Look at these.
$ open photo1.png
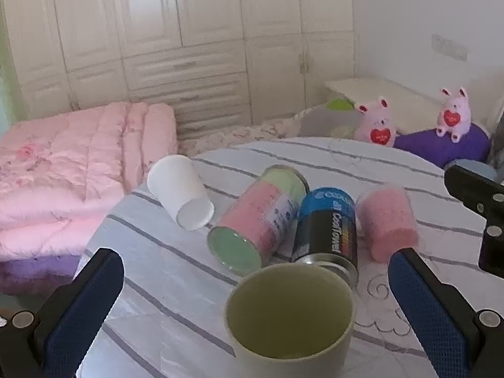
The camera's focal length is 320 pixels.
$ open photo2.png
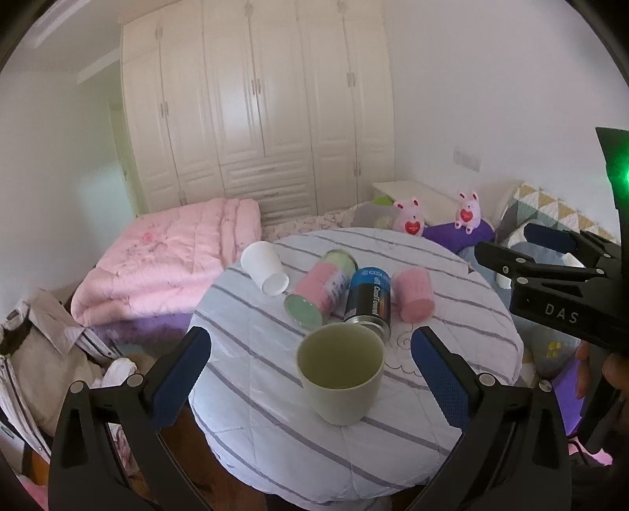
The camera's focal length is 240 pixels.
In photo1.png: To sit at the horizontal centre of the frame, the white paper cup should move right.
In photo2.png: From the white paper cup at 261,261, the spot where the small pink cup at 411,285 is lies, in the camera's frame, 23.4 cm to the right, 3.3 cm down and 8.5 cm back.
